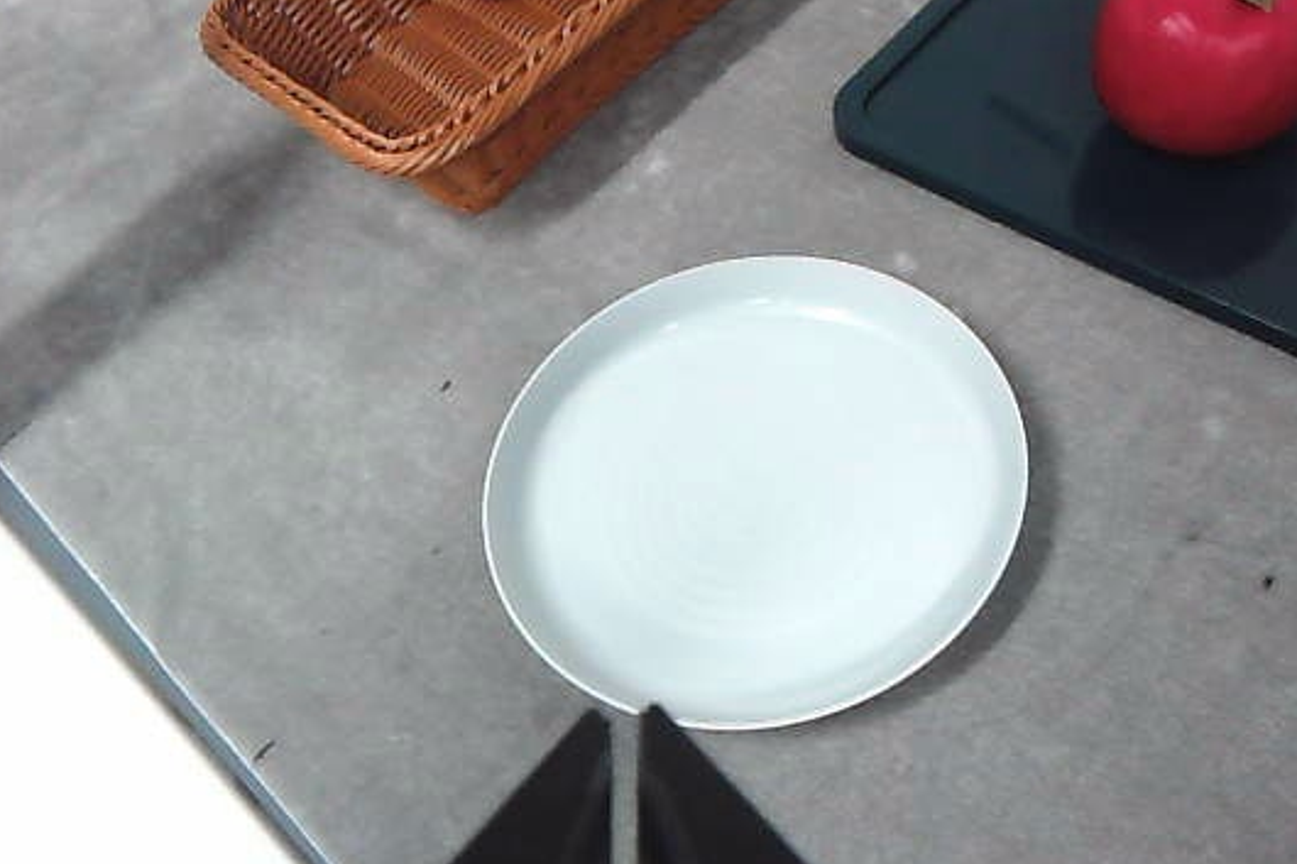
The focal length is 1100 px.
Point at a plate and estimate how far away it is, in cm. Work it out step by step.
Position in the image: (757, 488)
Endpoints: (483, 494), (1026, 494)
Size in the image = 1026 − 483 = 543 px
Real size ≈ 18.4 cm
Depth = focal length × real size ÷ size in the image = 1100 × 18.4 ÷ 543 = 37.3 cm
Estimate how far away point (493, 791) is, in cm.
36.1
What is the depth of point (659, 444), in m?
0.41
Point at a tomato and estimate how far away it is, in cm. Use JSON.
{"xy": [1222, 40], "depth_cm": 35.6}
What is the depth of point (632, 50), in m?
0.50
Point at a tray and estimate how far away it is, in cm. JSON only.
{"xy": [1041, 143], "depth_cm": 43.0}
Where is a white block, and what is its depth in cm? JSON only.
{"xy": [40, 850], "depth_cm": 39.3}
